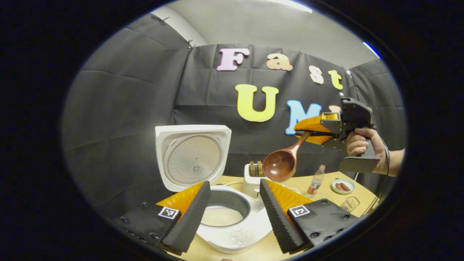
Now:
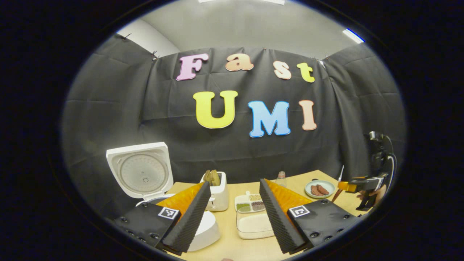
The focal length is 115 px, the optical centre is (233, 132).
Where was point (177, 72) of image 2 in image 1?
[217, 62]
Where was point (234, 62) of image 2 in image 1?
[274, 61]
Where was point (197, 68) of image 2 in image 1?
[238, 61]
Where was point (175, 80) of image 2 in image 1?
[215, 70]
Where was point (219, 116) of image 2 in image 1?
[260, 110]
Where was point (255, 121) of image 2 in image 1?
[292, 119]
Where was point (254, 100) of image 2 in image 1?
[292, 99]
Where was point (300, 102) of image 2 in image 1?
[330, 106]
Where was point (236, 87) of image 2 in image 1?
[276, 85]
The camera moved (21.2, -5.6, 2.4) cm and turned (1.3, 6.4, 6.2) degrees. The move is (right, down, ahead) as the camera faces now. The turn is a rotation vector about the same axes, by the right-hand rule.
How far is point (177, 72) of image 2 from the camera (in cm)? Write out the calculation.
In image 1: (217, 62)
Lens distortion: too large to triangulate
Depth by eye ≈ 87.4 cm
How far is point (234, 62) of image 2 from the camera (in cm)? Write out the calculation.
In image 1: (274, 61)
Lens distortion: too large to triangulate
Depth by eye ≈ 90.9 cm
